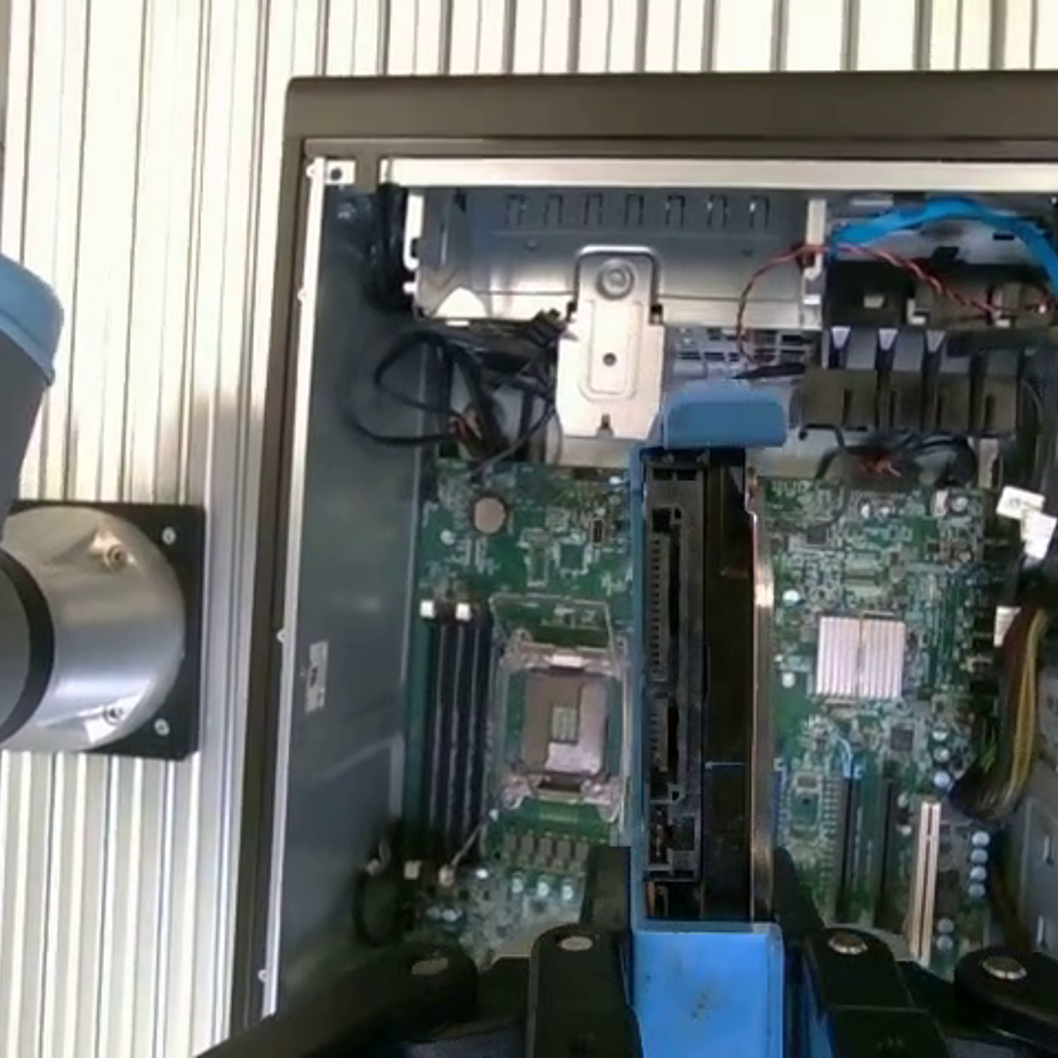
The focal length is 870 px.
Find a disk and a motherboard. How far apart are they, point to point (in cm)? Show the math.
Disk: pixel (697, 686), depth: about 11.1 cm
Motherboard: pixel (869, 660), depth: about 46.2 cm
Difference in the image plane: about 13.0 cm
Depth difference = 46.2 - 11.1 = 35.1 cm
Total distance = sqrt(difference in the image plane^2 + depth difference^2) = sqrt(13.0^2 + 35.1^2) = 37.4 cm
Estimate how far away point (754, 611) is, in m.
0.111
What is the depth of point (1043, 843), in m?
0.401
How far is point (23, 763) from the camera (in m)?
0.559
